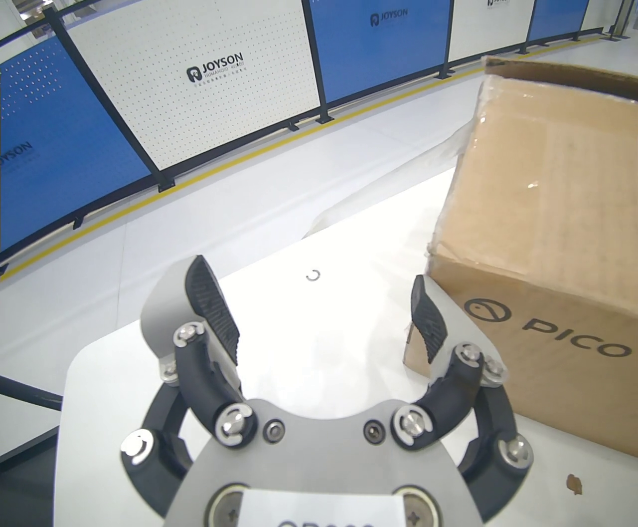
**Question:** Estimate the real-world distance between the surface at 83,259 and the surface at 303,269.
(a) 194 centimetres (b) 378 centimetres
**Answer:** a

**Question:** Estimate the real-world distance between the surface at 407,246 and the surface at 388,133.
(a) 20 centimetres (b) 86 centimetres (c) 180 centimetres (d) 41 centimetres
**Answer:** c

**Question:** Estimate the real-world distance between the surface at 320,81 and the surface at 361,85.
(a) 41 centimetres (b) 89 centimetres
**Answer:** a

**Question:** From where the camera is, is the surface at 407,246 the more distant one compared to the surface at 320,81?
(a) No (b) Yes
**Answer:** a

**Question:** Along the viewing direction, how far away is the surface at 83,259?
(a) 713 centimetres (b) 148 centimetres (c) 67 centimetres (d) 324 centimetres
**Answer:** b

